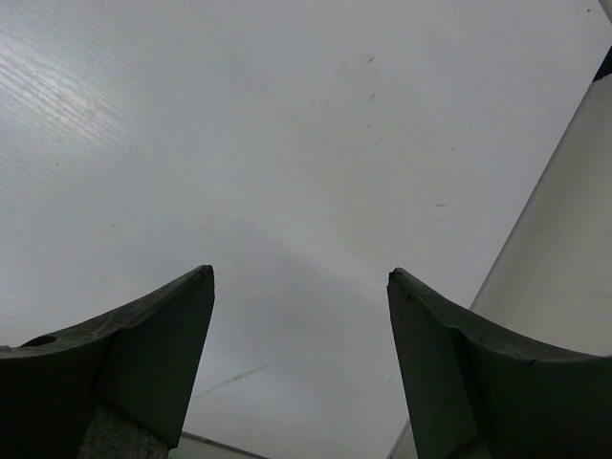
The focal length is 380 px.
(1) What distance separates the spot at pixel x=50, y=177 from the camera, in centimeters? Leave out the unit.
Solution: 27.7
(2) please estimate depth for the spot at pixel x=363, y=338
Use centimeters. Leave out the unit.
Solution: 41.5
(3) Of the spot at pixel x=82, y=215 and the spot at pixel x=249, y=413, is the latter farther from the camera?
Solution: yes
